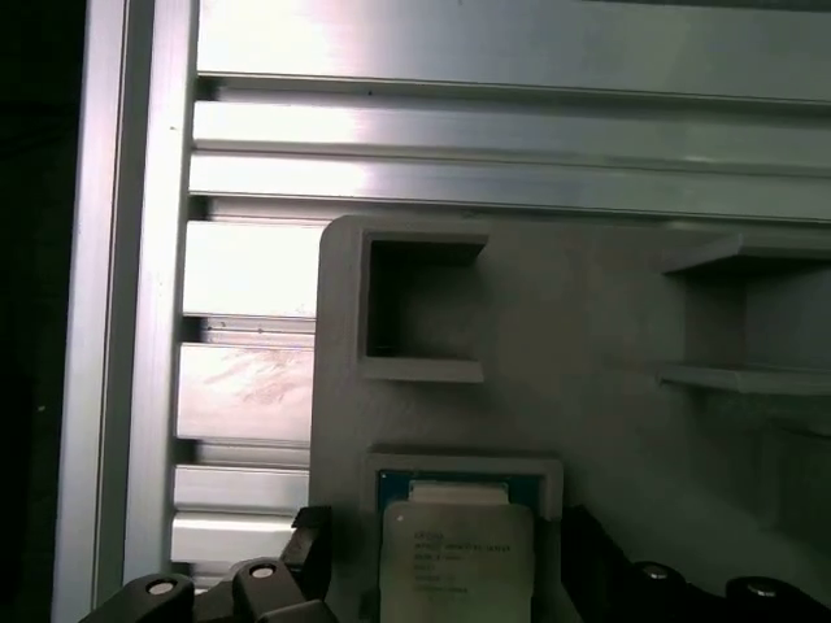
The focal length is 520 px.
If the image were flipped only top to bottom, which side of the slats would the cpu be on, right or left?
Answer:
right
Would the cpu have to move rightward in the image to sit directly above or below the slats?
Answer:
no
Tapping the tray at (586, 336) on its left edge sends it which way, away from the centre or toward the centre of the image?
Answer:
away from the centre
